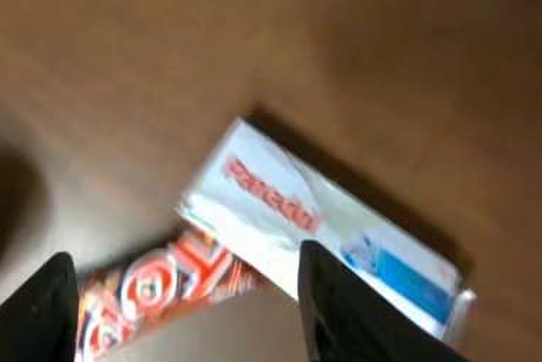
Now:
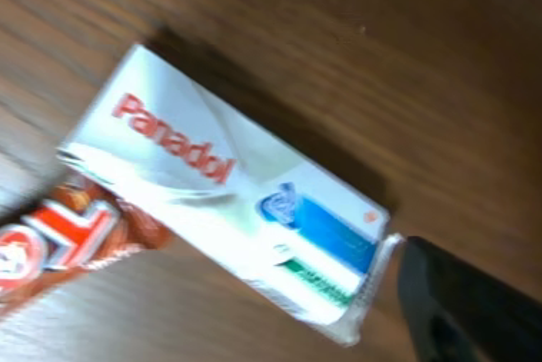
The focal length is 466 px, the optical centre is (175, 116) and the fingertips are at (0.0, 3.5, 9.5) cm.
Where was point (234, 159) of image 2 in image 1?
[322, 215]
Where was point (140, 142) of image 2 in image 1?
[246, 197]
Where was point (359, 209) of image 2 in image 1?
[434, 266]
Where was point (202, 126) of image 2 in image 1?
[294, 188]
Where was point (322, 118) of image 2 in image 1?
[408, 183]
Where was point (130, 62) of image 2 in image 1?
[235, 132]
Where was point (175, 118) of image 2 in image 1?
[272, 179]
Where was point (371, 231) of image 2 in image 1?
[446, 285]
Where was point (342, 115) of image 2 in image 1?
[428, 181]
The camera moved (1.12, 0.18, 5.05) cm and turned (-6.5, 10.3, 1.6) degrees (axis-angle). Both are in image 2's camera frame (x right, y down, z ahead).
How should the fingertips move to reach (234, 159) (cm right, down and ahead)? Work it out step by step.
In image 1: (322, 215)
Lens distortion: small
Corrected for the turn = (322, 215) rotated by (6.5, -10.3, -1.6) degrees = (234, 155)
Shift in y = 155 - 159 = -4 px, too small to triangulate
Estimated depth ≈ 17.6 cm
Right of the camera = (x - centre x) × depth / focal length = (234 - 175) × 17.6 / 466 = 2.2 cm
Down from the camera = (y - centre y) × depth / focal length = (159 - 116) × 17.6 / 466 = 1.6 cm
From the fingertips = (right, down, depth) - fingertips = (2.2, 1.6, 17.6) - (0.0, 3.5, 9.5) = (2.2, -1.9, 8.1) cm
If I closed now, would that point be between the fingertips? no
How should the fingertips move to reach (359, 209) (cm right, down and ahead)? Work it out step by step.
In image 1: (434, 266)
Lens distortion: too large to triangulate
Estimated depth ≈ 18.1 cm
Right of the camera = (x - centre x) × depth / focal length = (359 - 175) × 18.1 / 466 = 7.1 cm
Down from the camera = (y - centre y) × depth / focal length = (209 - 116) × 18.1 / 466 = 3.6 cm
From the fingertips = (right, down, depth) - fingertips = (7.1, 3.6, 18.1) - (0.0, 3.5, 9.5) = (7.1, 0.1, 8.6) cm
If I closed now, would that point be between the fingertips? no
